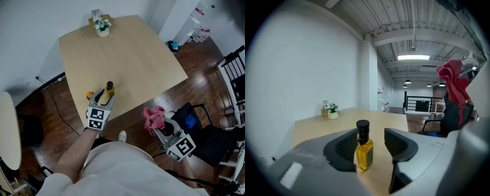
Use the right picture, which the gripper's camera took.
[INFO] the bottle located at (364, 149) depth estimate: 0.14 m.
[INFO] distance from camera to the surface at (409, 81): 3.28 m.
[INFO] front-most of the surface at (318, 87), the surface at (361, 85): The surface at (318, 87).
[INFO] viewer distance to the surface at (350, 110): 0.92 m.
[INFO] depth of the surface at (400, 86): 4.32 m.
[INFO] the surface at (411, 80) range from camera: 3.97 m.
